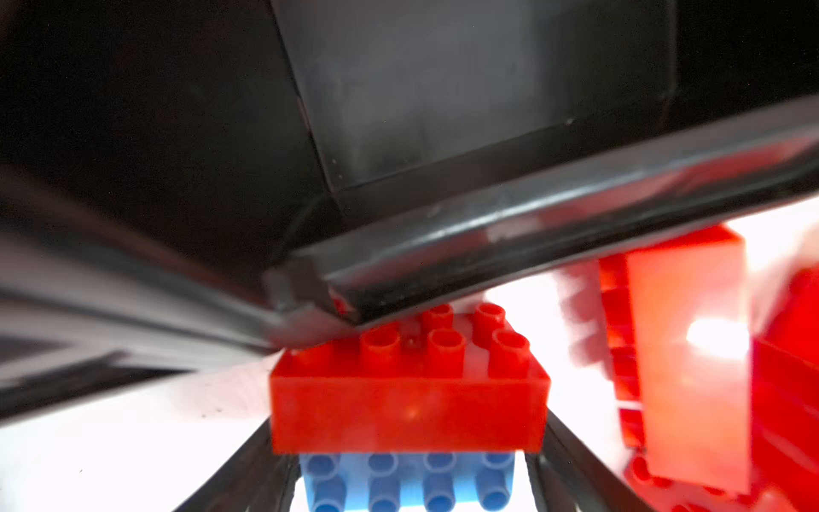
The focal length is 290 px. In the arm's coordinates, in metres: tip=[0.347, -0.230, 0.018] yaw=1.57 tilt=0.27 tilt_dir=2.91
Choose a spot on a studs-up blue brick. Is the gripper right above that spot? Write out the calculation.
Studs-up blue brick: at (376, 482)
Going straight down, the gripper lands at: (410, 413)
Offset right in the image ≈ -0.011 m
Offset up in the image ≈ -0.004 m
Image right, in the arm's axes = (cos(yaw), sin(yaw)) = (cos(1.57), sin(1.57)) = (0.001, 1.000)
Image up, in the arm's axes = (-sin(yaw), cos(yaw)) = (-1.000, 0.001)
Move = offset right × image right + offset up × image up = -0.011 × (0.001, 1.000) + (-0.004) × (-1.000, 0.001) = (0.004, -0.011) m
Target = tip + move = (0.347, -0.230) + (0.004, -0.011) = (0.351, -0.241) m
Length of the move = √(0.004² + (-0.011)²) = 0.012 m
Lined up (within 0.02 m)? 0.012 < 0.02, so yes
